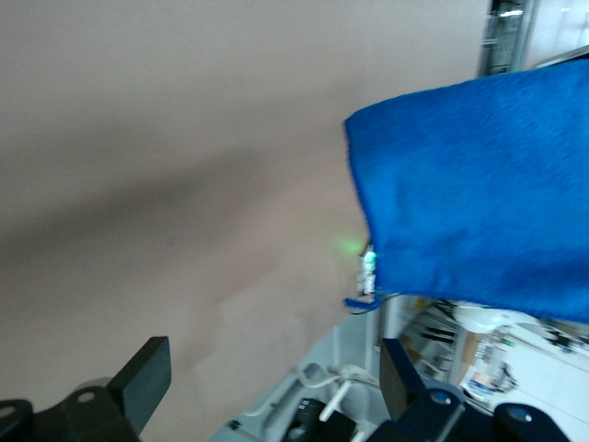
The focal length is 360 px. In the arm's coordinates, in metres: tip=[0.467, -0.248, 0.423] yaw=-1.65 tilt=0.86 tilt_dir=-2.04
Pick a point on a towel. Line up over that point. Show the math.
Towel: pixel (471, 169)
Where the gripper would land: (33, 193)
Error right in the image: about 0.172 m
Error up in the image: about 0.061 m
Image right, in the arm's axes = (cos(yaw), sin(yaw)) = (cos(-1.65), sin(-1.65)) = (-0.079, -0.997)
Image up, in the arm's axes = (-sin(yaw), cos(yaw)) = (0.997, -0.079)
Move = error right * image right + error up * image up = 0.172 * (-0.079, -0.997) + 0.061 * (0.997, -0.079) = (0.047, -0.176) m
Target = tip + move = (0.467, -0.248) + (0.047, -0.176) = (0.514, -0.424) m
Length of the move = sqrt(0.047^2 + (-0.176)^2) = 0.182 m
Lined up to begin with (within 0.02 m)? 0.182 >= 0.02, so no
